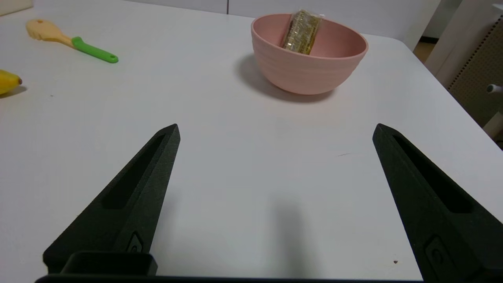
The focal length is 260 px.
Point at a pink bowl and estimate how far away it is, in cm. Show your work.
Position in the image: (308, 67)
Endpoints: (253, 47), (358, 64)
Span in the image = sqrt((358 - 253)^2 + (64 - 47)^2) = 106 px
Actual span ≈ 12.7 cm
Distance from the camera = focal length * actual span / span in the image = 260 * 12.7 / 106 = 31.2 cm
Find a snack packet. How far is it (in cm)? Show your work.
Position in the image: (302, 31)
Endpoints: (289, 27), (315, 36)
Span in the image = sqrt((315 - 289)^2 + (36 - 27)^2) = 28 px
Actual span ≈ 3.8 cm
Distance from the camera = focal length * actual span / span in the image = 260 * 3.8 / 28 = 35.3 cm
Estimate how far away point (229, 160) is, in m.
0.250
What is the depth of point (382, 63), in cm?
46.1
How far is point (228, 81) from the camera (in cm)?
35.9
